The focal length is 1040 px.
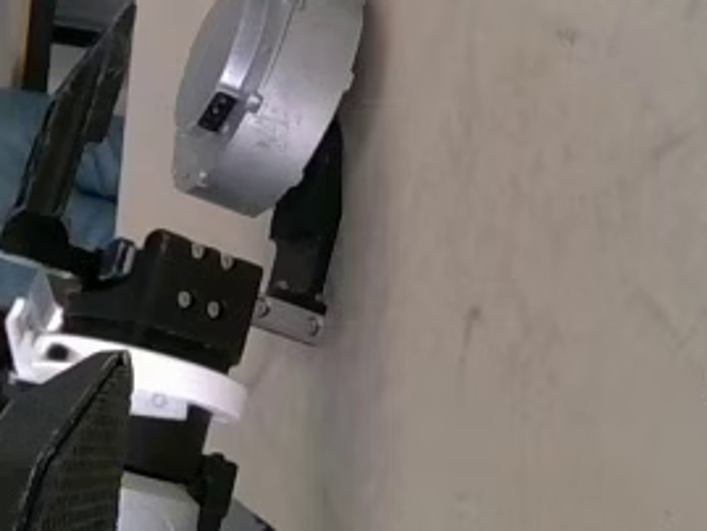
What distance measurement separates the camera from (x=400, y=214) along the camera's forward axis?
12.14 inches

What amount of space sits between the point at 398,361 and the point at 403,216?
43 mm

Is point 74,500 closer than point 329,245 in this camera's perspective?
Yes

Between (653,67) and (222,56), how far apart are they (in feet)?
0.49

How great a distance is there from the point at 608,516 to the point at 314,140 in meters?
0.15

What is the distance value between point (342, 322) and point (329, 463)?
0.158 feet

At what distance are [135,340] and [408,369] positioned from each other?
0.259ft

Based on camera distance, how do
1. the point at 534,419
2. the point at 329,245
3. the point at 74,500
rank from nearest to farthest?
the point at 74,500 → the point at 534,419 → the point at 329,245

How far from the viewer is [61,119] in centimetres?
27.9

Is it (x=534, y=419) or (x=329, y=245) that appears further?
(x=329, y=245)

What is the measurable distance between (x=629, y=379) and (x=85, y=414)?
0.469ft

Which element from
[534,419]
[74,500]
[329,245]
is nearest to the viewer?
[74,500]

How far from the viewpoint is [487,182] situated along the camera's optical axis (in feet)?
0.86

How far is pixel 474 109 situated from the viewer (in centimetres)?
27.1

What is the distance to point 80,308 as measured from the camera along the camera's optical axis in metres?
0.28

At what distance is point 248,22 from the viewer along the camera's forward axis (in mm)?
310

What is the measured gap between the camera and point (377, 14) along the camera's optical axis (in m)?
0.33

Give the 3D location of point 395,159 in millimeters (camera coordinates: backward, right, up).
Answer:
(-312, 13, 33)

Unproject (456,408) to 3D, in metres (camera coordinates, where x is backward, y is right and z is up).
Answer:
(-0.272, 0.027, -0.037)

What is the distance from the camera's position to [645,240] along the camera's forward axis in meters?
0.21

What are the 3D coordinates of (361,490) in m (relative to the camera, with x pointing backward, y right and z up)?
(-0.323, 0.002, -0.069)

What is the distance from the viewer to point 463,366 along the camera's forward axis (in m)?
0.27
